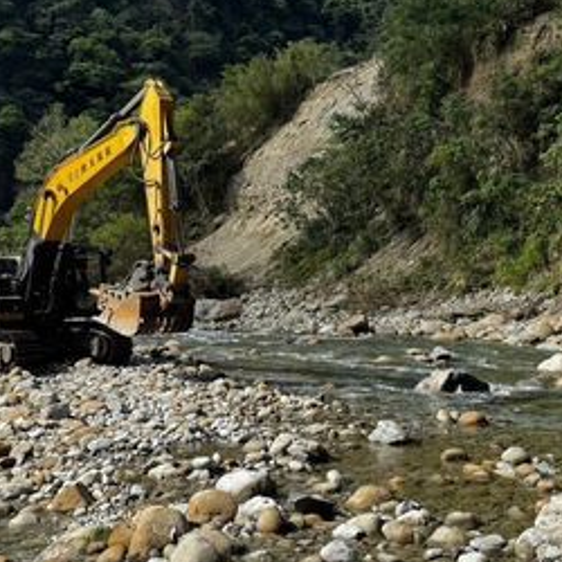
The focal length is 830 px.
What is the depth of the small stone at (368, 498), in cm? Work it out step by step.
Edge pixels: (346, 510), (385, 486)
Real span ~ 37.8 cm
Span in the image = sqrt((385 - 346)**2 + (510 - 486)**2) = 46 px
Depth = focal length * real span / span in the image = 830 * 37.8 / 46 = 682.0 cm
